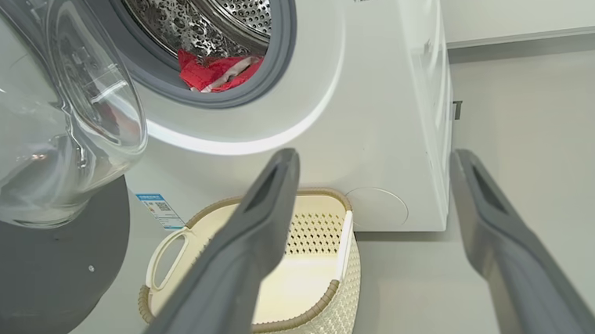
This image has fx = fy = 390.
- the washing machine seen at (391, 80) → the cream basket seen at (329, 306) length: 9.5 in
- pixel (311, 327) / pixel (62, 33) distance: 14.4 in
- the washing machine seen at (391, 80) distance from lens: 15.4 in
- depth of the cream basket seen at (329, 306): 16.2 in
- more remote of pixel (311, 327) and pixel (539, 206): pixel (539, 206)
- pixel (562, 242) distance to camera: 18.7 in
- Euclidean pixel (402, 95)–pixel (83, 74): 11.9 in
